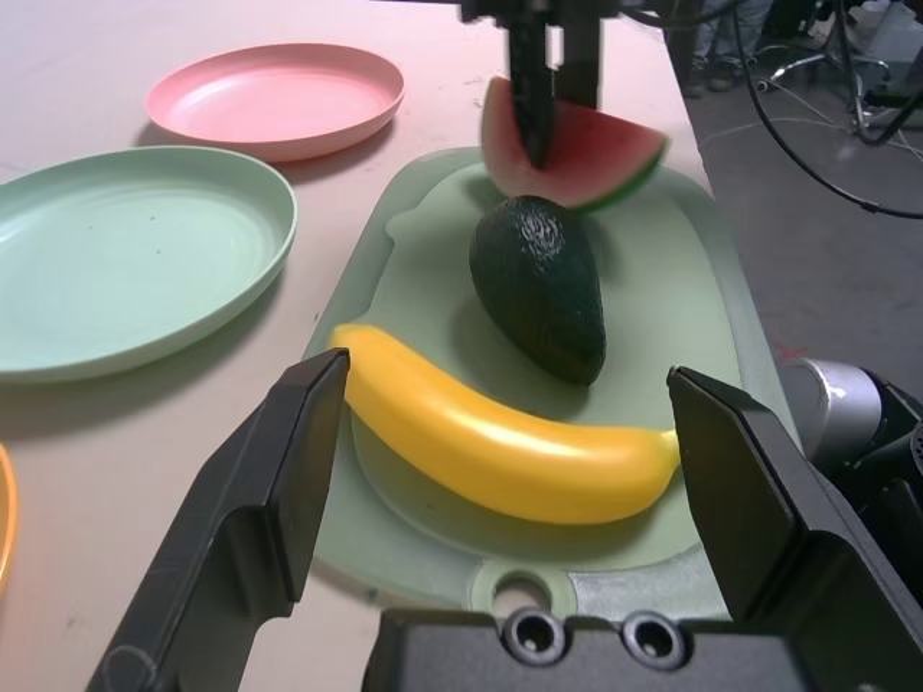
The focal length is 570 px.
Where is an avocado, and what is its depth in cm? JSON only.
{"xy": [530, 258], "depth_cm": 24.3}
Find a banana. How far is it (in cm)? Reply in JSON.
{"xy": [521, 464], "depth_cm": 19.6}
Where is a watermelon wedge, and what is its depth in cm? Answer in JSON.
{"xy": [603, 154], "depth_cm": 30.2}
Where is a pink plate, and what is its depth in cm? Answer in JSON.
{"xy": [290, 101], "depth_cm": 46.8}
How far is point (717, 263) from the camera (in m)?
0.326
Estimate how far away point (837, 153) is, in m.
2.023
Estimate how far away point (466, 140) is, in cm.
43.4
